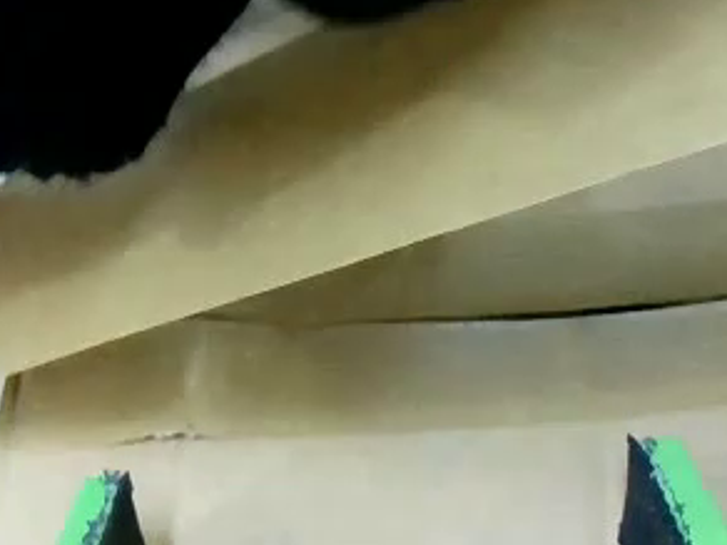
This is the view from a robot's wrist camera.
Please verify whether the lens is less than 8 centimetres from the spot at x=220, y=496.
Options: Yes | No
No
Any idea how far the spot at x=145, y=409 is from the spot at x=220, y=496?
Options: 2.4 centimetres | 5.3 centimetres | 3.5 centimetres
2.4 centimetres
What distance is the spot at x=168, y=523 from the camera at?
Options: 8.0 centimetres | 16.1 centimetres | 3.9 centimetres
16.1 centimetres
